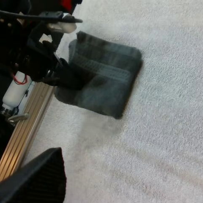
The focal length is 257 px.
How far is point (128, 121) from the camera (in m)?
0.499
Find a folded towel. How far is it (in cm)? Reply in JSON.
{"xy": [102, 80], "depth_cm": 52.9}
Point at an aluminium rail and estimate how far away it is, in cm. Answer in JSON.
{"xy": [25, 126], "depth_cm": 65.2}
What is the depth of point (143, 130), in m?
0.472
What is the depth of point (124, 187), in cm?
45.2
